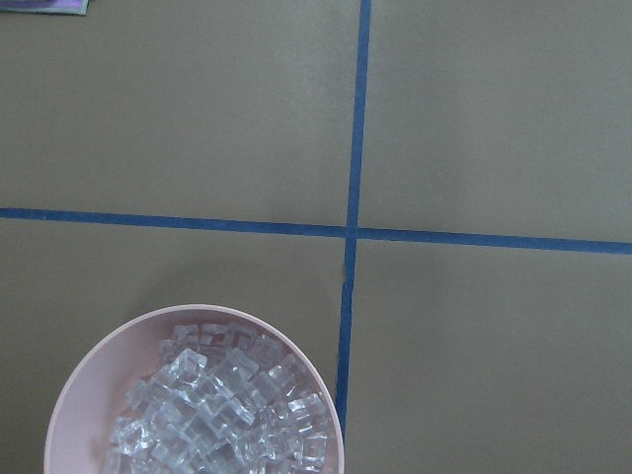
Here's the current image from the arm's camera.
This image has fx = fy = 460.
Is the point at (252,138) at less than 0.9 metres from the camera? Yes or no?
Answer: yes
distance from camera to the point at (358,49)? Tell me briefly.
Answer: 0.441 metres from the camera.
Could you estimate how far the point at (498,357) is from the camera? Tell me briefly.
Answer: Depth: 0.395 metres.
